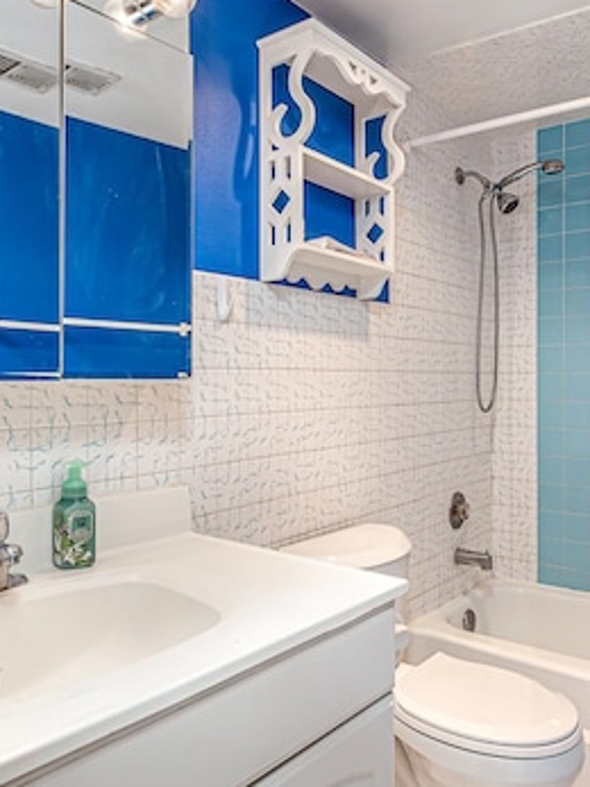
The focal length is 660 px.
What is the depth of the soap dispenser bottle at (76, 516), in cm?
118.8
